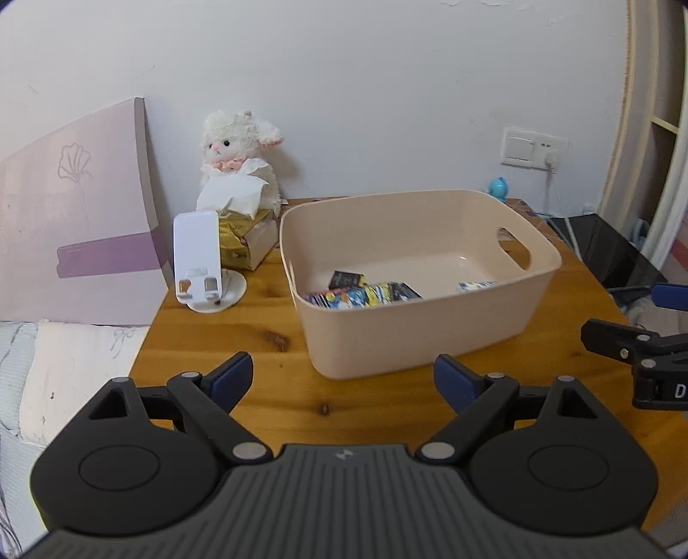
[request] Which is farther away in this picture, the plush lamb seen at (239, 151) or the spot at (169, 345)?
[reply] The plush lamb seen at (239, 151).
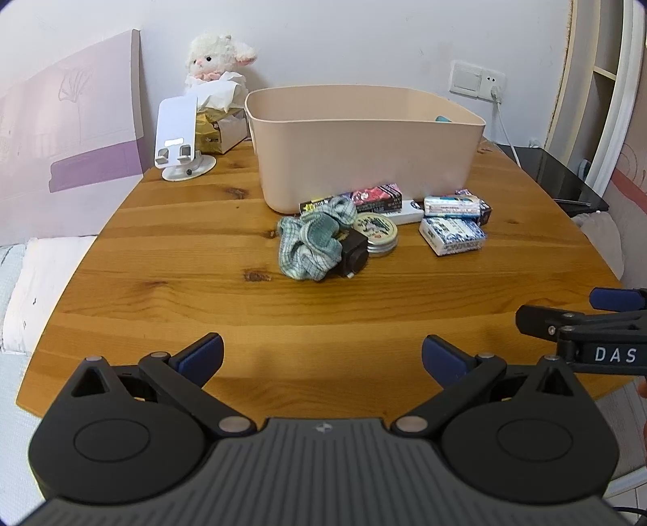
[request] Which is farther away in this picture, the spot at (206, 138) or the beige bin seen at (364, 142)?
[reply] The spot at (206, 138).
